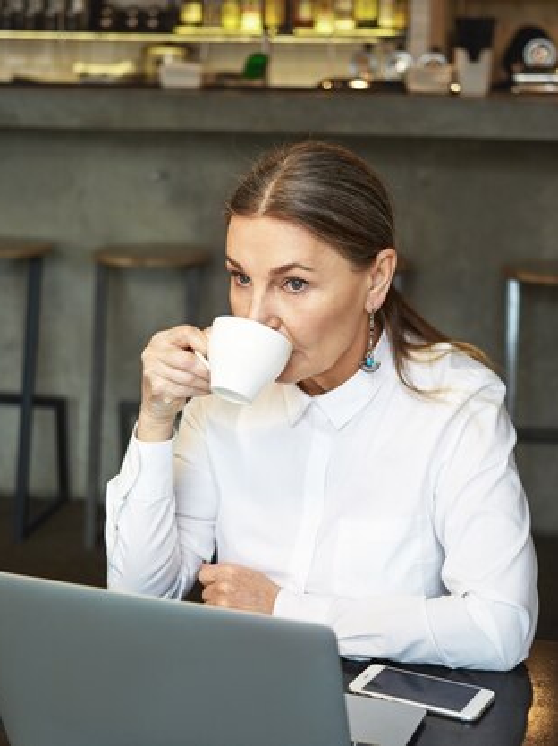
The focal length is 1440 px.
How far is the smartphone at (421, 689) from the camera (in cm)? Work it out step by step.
Opposite edges: (357, 675), (488, 708)
Actual size parallel to the image plane ≈ 13.5 cm
Size in pixels = sqrt((488 - 357)^2 + (708 - 675)^2) = 135 px
Depth = focal length * actual size / size in pixels = 1440 * 13.5 / 135 = 144.0 cm
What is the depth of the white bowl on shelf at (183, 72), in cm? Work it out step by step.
Opposite edges: (158, 73), (203, 74)
Actual size parallel to the image plane ≈ 12.8 cm
Size in pixels = sqrt((203 - 158)^2 + (74 - 73)^2) = 45 px
Depth = focal length * actual size / size in pixels = 1440 * 12.8 / 45 = 409.6 cm
